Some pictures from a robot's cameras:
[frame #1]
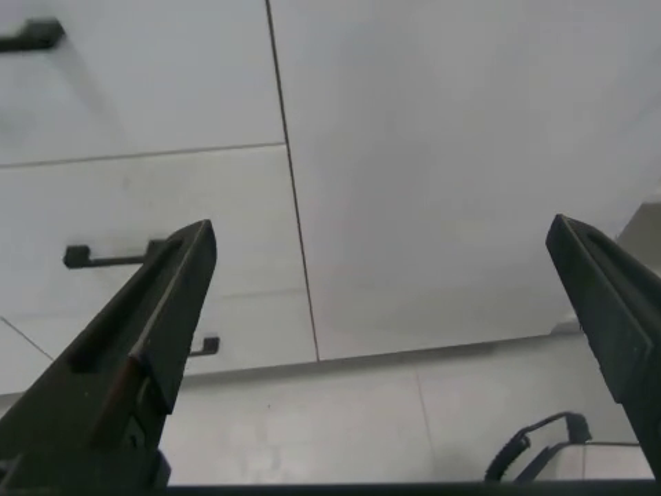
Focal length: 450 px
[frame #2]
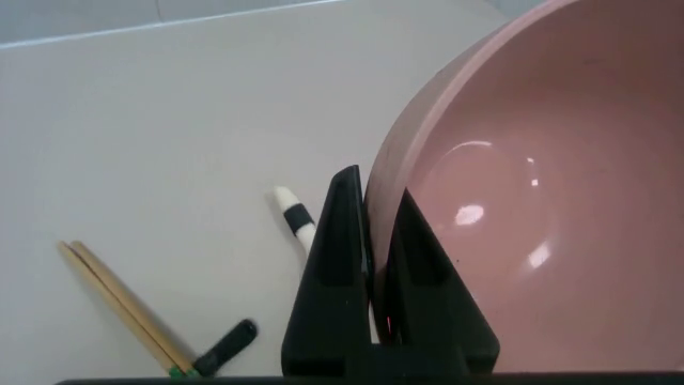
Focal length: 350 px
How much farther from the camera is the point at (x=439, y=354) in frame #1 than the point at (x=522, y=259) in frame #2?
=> 66.8 cm.
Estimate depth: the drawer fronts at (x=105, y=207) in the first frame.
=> 42.3 cm.
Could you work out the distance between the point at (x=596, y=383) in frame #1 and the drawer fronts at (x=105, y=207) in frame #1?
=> 80.5 cm.
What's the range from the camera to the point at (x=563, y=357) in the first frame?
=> 79.4 cm.
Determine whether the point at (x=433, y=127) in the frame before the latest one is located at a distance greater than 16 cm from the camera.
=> Yes.
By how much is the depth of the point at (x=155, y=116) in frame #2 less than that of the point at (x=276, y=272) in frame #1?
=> 11.2 cm.
